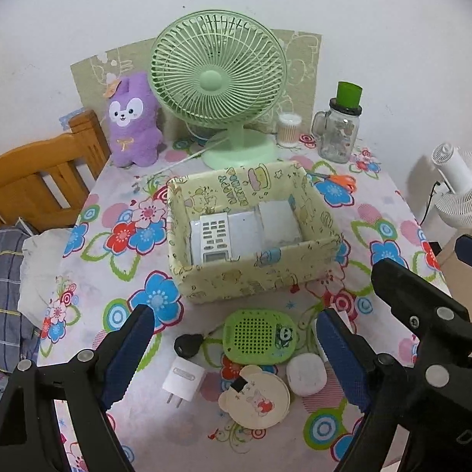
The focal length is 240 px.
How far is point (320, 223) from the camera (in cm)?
29.0
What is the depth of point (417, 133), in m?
0.54
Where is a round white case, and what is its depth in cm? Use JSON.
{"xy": [306, 371], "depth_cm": 23.7}
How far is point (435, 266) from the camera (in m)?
0.32
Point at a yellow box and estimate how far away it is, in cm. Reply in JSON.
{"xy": [254, 274], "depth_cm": 26.1}
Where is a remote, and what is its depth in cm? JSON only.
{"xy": [214, 236], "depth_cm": 34.2}
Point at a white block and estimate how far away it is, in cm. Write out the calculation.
Location: (279, 224)
Edge pixels: (262, 226), (296, 219)
Span in the image = √((296 - 262)² + (226 - 219)²) = 35 px
True span ≈ 5.3 cm
Depth = focal length × true span / span in the image = 240 × 5.3 / 35 = 36.3 cm
